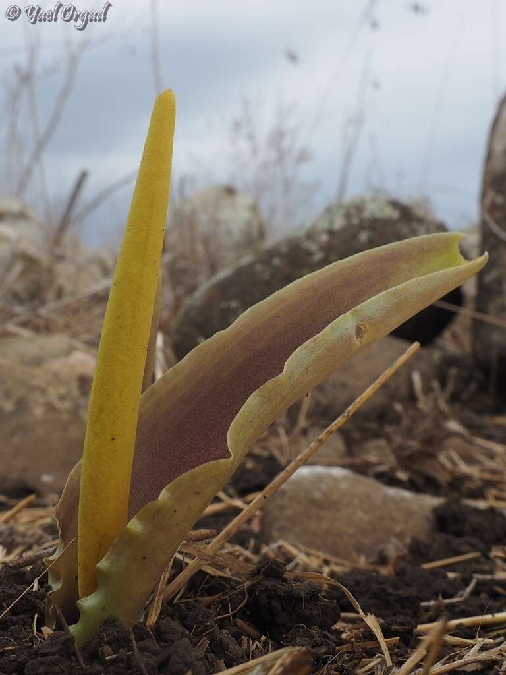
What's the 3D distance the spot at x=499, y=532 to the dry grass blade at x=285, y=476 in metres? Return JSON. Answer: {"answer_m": 0.164}
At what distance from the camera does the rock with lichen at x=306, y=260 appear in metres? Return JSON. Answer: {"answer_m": 0.657}
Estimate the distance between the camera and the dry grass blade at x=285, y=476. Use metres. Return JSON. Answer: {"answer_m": 0.302}
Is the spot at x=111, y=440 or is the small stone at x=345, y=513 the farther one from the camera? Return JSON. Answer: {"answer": "small stone at x=345, y=513"}
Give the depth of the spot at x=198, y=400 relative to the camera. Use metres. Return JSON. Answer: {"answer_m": 0.293}
